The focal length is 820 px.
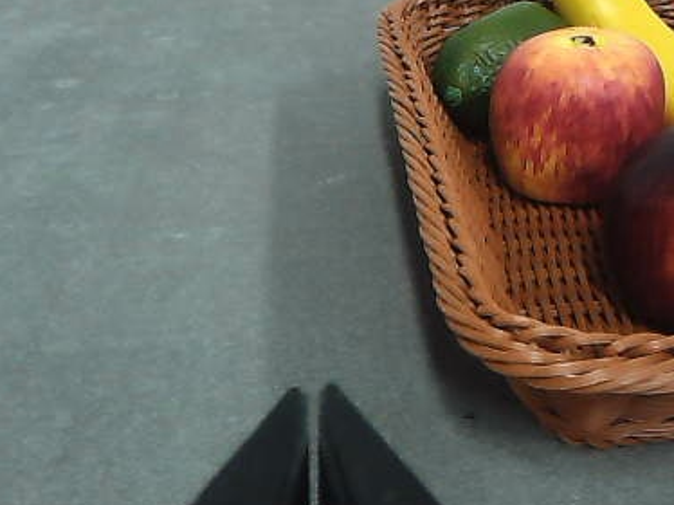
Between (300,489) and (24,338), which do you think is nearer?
(300,489)

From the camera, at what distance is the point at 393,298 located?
0.33 meters

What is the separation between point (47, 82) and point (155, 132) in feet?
0.38

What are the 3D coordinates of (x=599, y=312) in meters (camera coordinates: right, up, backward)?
(0.095, -0.022, -0.300)

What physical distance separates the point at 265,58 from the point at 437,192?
0.29 m

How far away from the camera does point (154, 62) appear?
0.54 metres

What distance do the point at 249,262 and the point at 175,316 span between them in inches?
1.68

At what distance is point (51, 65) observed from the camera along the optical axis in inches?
21.46

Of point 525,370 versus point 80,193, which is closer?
point 525,370

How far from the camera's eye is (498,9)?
1.355 ft

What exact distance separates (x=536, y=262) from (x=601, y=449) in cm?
8.6

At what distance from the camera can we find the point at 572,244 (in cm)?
33.3

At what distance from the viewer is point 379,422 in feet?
0.90

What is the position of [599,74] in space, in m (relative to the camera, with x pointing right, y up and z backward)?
(0.101, 0.069, -0.316)

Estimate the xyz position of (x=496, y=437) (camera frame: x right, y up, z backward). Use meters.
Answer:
(0.051, -0.059, -0.268)

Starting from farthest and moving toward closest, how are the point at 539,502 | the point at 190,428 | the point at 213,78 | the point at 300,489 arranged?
the point at 213,78 > the point at 190,428 > the point at 539,502 > the point at 300,489

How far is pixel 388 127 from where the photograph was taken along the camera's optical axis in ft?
1.46

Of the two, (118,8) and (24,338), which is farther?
(118,8)

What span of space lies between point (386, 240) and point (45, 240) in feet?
0.51

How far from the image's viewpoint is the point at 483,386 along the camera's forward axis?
285 millimetres

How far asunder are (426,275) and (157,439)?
12.7cm

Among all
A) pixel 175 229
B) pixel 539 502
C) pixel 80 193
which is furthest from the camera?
pixel 80 193

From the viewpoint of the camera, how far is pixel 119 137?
0.45 m
